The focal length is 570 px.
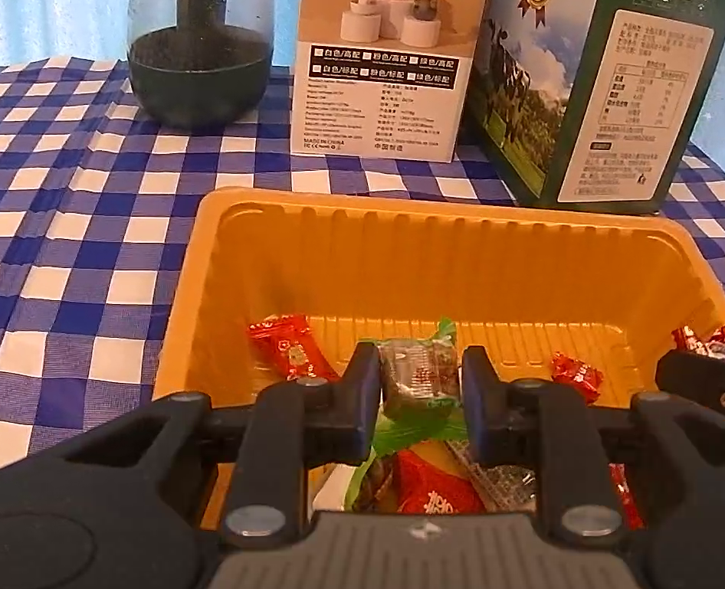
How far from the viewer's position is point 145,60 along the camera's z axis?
0.405m

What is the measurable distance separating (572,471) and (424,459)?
0.612 feet

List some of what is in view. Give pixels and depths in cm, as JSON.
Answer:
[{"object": "green-wrapped candy", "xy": [418, 374], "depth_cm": 14.7}, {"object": "white box", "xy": [386, 33], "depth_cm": 37.6}, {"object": "orange tray", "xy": [440, 240], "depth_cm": 28.9}, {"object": "green box", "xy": [601, 71], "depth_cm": 32.6}]

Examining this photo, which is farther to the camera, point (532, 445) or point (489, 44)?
point (489, 44)

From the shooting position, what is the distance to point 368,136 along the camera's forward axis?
43.5cm

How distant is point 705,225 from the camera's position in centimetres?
42.6

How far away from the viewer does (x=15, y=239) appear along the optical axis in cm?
32.6

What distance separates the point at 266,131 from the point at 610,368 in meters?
0.325

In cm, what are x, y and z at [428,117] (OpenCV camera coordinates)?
(5.0, -13.6, 42.5)

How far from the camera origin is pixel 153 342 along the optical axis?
289 millimetres

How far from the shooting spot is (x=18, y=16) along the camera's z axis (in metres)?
0.690

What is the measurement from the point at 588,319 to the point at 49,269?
328mm

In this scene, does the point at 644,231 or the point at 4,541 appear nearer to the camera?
the point at 4,541

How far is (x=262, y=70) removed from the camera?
0.437m

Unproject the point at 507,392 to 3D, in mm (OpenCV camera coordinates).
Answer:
(27, 19, 107)

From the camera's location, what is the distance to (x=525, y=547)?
58 mm

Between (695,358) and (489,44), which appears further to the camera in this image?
(489,44)

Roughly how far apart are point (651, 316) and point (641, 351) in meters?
0.022
